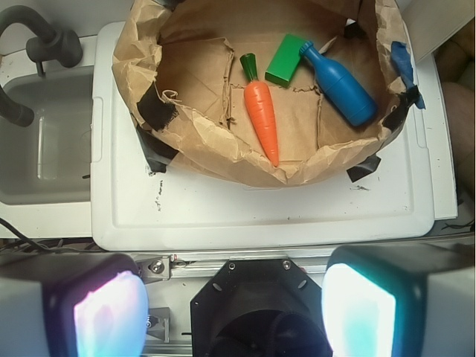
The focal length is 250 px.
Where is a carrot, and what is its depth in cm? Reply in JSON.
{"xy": [262, 117], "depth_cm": 27.2}
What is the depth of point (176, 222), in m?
0.290
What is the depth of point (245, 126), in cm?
28.6
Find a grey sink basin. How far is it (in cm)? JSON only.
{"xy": [44, 149], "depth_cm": 35.6}
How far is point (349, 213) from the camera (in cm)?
28.2
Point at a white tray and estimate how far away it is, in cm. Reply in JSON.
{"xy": [261, 216], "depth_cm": 28.5}
